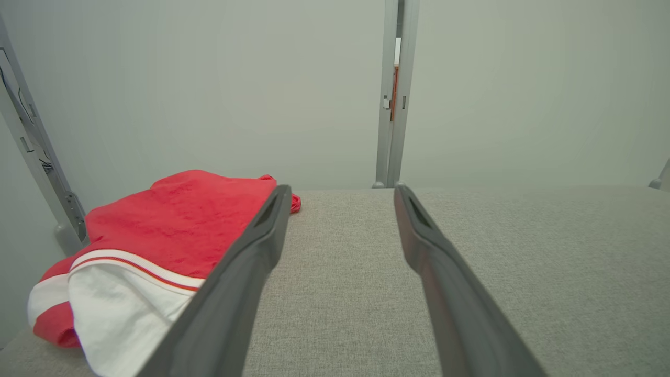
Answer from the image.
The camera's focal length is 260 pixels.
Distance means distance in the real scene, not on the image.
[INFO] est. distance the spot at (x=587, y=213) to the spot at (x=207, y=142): 85.5 cm
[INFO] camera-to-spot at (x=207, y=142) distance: 72.8 cm
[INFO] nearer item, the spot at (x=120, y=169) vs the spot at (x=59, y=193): the spot at (x=59, y=193)
